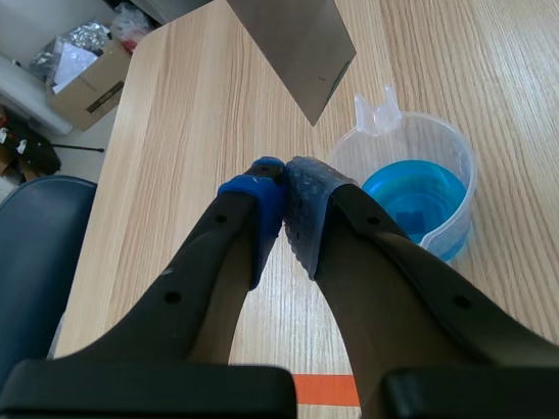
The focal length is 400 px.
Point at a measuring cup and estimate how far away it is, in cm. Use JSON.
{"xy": [410, 158], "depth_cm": 29.6}
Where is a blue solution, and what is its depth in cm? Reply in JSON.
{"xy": [417, 191], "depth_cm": 30.1}
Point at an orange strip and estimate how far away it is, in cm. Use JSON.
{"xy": [317, 388], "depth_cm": 29.4}
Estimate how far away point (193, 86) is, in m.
0.549
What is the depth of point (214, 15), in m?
0.607
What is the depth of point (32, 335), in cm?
50.9
